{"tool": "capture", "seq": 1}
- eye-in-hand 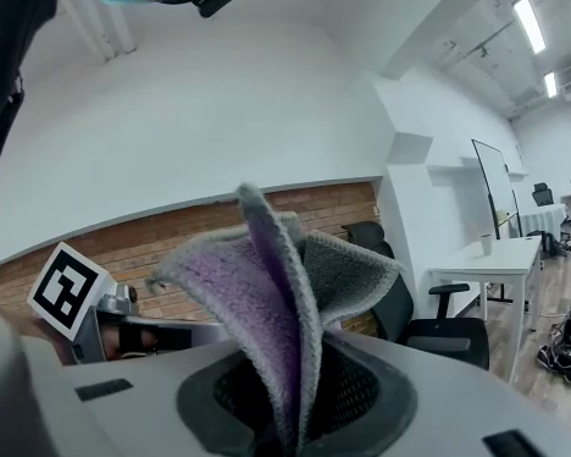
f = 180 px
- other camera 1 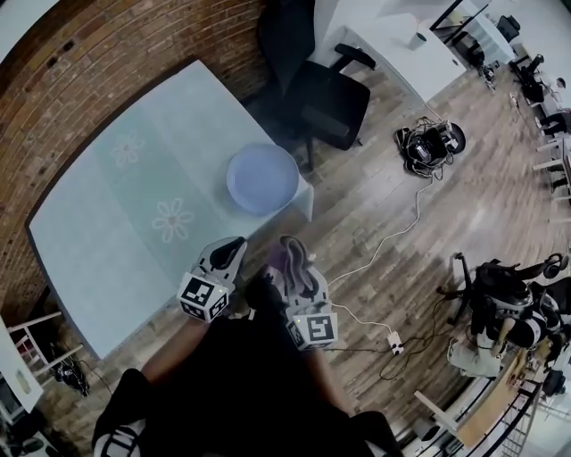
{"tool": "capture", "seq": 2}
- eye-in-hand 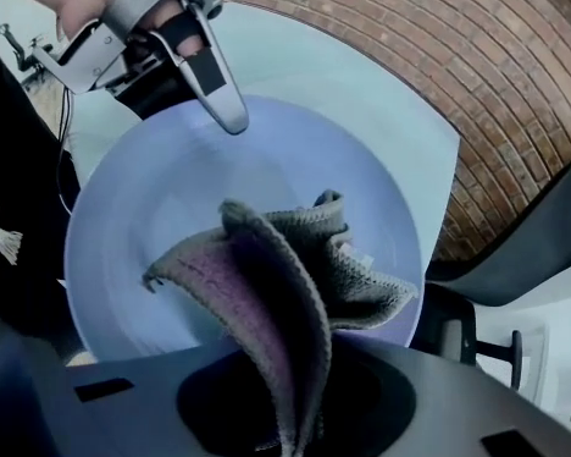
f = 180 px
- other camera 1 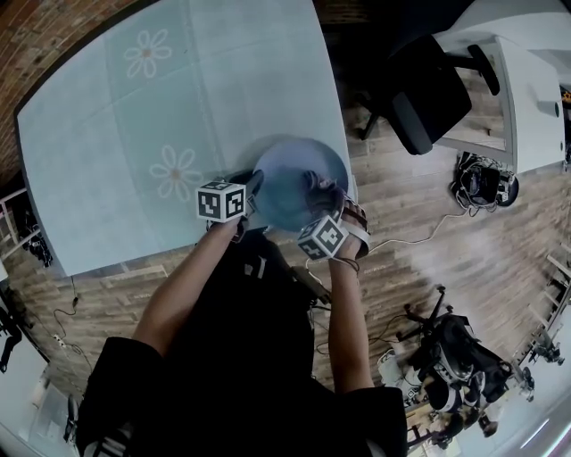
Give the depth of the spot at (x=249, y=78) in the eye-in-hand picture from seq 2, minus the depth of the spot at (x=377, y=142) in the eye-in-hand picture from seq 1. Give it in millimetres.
-840 millimetres
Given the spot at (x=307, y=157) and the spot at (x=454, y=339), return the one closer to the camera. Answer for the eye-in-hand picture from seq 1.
the spot at (x=454, y=339)
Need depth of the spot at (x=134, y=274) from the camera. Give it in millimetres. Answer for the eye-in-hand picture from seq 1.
859 millimetres
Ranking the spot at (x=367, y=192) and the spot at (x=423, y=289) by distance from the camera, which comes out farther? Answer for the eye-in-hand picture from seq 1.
the spot at (x=367, y=192)
